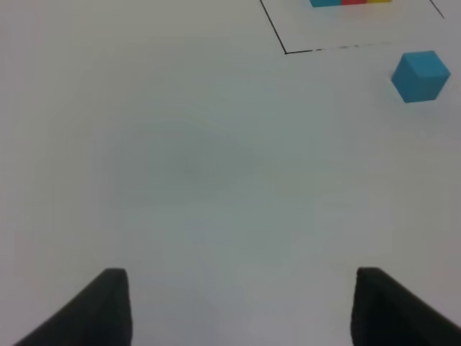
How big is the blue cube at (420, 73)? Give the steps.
True size ≈ 5.6 cm
Opposite edges: (418, 52), (423, 101)
Size in pixels = √((423 − 418)² + (101 − 52)²) = 49 px
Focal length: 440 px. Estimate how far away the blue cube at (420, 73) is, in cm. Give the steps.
Distance from the camera = focal length × true size ÷ size in pixels = 440 × 5.6 ÷ 49 = 50.3 cm
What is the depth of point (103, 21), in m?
0.559
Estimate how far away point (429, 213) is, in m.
0.427
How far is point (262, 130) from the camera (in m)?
0.474
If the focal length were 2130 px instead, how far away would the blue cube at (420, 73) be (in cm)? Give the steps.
Distance from the camera = focal length × true size ÷ size in pixels = 2130 × 5.6 ÷ 49 = 243.4 cm
